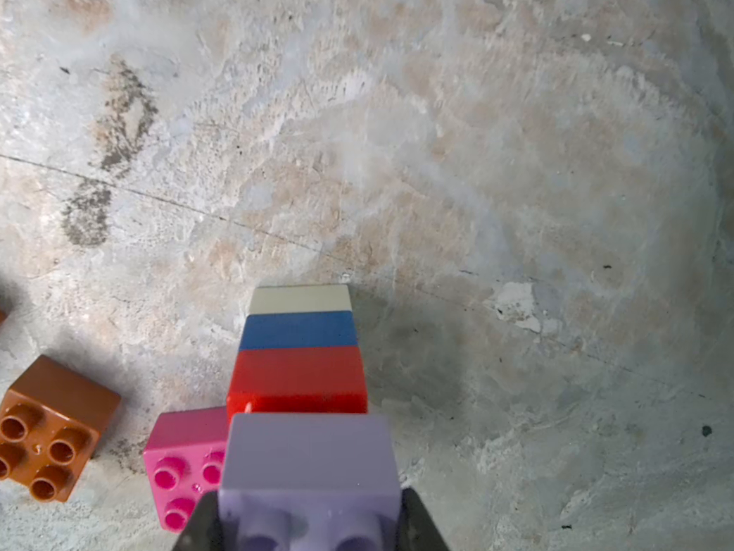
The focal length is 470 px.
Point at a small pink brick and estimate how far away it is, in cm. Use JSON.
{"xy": [186, 444], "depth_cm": 15.4}
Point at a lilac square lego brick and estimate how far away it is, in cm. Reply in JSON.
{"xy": [309, 500], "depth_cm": 8.2}
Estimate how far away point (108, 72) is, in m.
0.14
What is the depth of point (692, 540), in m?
0.19
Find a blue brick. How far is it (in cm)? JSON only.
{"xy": [318, 327], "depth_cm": 13.3}
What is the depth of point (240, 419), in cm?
9.5
